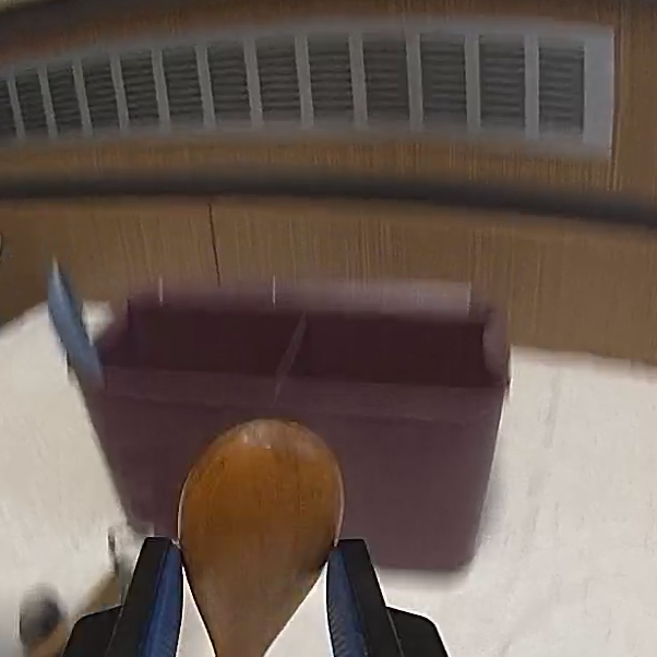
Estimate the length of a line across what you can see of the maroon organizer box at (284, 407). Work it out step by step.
Physical size ≈ 16.2 cm
Opposite edges: (104, 379), (495, 440)
Apparent size = √((495 - 104)² + (440 - 379)²) = 396 px
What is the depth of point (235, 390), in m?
0.265
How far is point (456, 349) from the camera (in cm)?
30.6
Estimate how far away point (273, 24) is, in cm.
40.3
